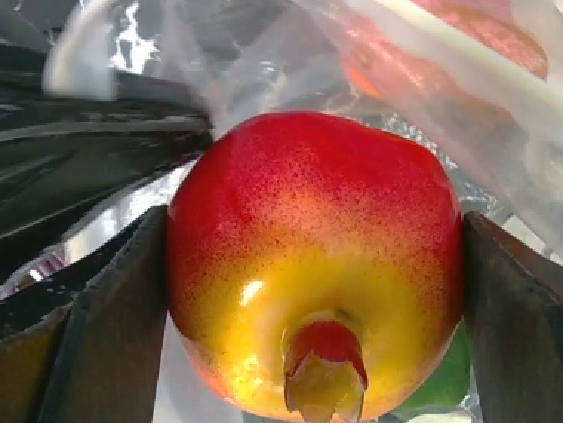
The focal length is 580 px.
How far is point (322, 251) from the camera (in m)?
0.114
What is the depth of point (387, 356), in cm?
11.9
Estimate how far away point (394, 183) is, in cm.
12.3
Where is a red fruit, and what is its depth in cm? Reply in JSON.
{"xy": [316, 269], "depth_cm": 11.3}
